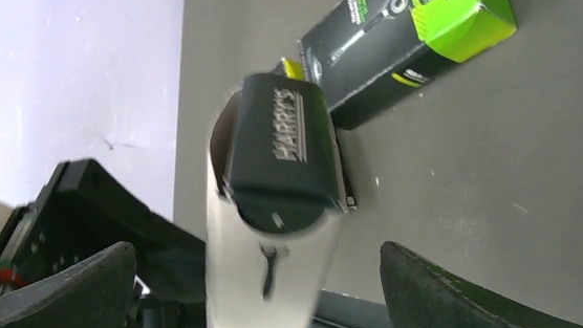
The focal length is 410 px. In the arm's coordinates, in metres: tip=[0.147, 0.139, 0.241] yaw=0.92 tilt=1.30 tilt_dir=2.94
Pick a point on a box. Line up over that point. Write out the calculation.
Box: pixel (431, 8)
Spot straight below the gripper: (548, 257)
Gap right in the picture ≈ -0.035 m
Gap up in the picture ≈ 0.185 m
Picture right, in the arm's axes = (cos(yaw), sin(yaw)) = (cos(0.92), sin(0.92)) = (0.606, 0.796)
Picture up, in the arm's axes = (-sin(yaw), cos(yaw)) = (-0.796, 0.606)
Move = gap right * picture right + gap up * picture up = -0.035 * (0.606, 0.796) + 0.185 * (-0.796, 0.606) = (-0.168, 0.084) m
Goal = tip + move = (0.147, 0.139) + (-0.168, 0.084) = (-0.021, 0.223) m
Length of the move = sqrt((-0.168)^2 + 0.084^2) = 0.188 m
Lined up to begin with (within 0.02 m)? 0.188 >= 0.02, so no
